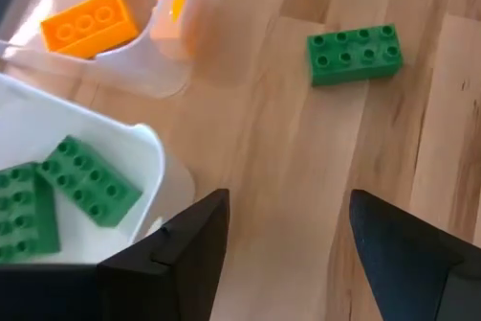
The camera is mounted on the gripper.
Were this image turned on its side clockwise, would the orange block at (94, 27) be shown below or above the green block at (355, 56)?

Above

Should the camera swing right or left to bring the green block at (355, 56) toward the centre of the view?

Right

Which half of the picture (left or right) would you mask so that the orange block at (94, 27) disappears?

Left

